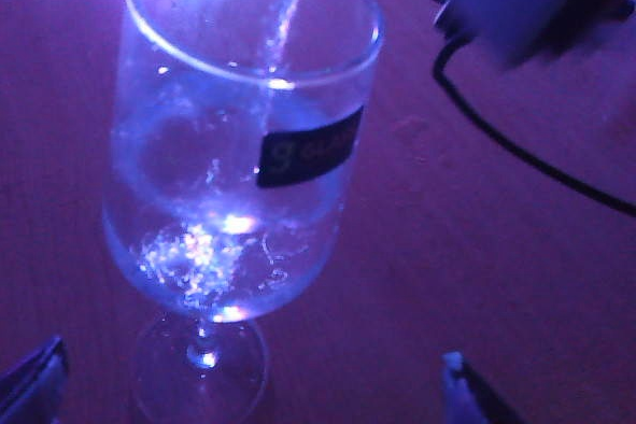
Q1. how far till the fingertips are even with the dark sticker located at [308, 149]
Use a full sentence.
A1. Projected onto the approach axis, the distance from the fingertips to the dark sticker located at [308, 149] comes to 2.8 cm.

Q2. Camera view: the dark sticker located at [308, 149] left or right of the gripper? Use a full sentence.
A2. To line up with the dark sticker located at [308, 149], the gripper must shift right.

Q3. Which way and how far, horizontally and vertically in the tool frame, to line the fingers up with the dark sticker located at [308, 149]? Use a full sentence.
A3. Move the gripper 1.1 cm to the right and 3.2 cm up.

